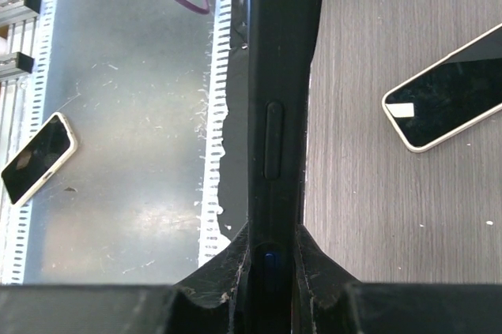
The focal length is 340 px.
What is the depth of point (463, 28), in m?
0.362
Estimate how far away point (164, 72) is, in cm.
49.8
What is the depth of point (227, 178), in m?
0.439
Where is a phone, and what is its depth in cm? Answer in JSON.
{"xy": [500, 67], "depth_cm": 33.5}
